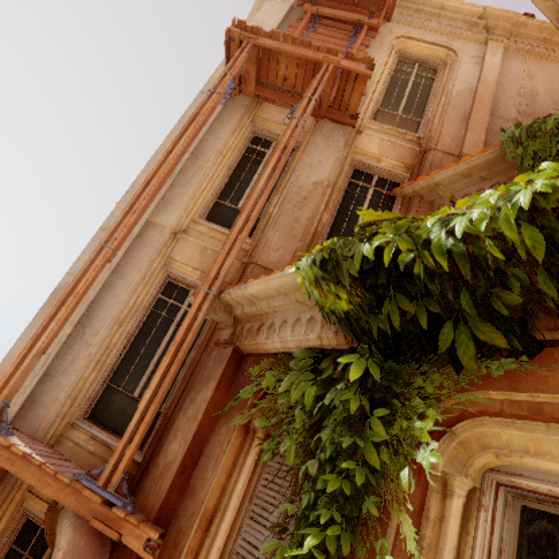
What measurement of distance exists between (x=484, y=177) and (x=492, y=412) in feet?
18.3

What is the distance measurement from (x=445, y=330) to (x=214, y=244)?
17.4ft

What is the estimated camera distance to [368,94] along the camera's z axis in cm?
945

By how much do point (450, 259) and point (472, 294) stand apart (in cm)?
23

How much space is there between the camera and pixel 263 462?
4.58m

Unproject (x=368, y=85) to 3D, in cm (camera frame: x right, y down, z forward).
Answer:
(196, -436, 949)

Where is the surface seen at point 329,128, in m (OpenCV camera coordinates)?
(1.01, -3.16, 8.84)

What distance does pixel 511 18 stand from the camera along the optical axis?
10.2 metres

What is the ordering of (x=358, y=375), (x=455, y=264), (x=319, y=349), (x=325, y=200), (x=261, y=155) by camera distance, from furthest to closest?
(x=261, y=155) → (x=325, y=200) → (x=319, y=349) → (x=358, y=375) → (x=455, y=264)

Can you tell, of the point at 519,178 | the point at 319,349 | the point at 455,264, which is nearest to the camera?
the point at 519,178

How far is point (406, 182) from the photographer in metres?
8.75

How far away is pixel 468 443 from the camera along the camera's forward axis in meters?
2.93

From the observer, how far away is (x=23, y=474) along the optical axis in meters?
4.39

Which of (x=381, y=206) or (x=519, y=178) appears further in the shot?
(x=381, y=206)

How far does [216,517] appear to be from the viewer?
14.4 feet

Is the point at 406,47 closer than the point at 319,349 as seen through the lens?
No

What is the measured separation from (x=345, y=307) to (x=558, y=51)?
10446mm

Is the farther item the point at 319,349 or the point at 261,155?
the point at 261,155

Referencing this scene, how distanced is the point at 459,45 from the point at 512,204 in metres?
10.0

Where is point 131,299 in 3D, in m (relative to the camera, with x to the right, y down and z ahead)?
(-2.46, 0.32, 6.96)

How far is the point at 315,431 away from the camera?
12.5 ft

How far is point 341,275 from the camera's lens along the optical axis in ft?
11.7

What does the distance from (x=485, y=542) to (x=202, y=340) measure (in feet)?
16.0
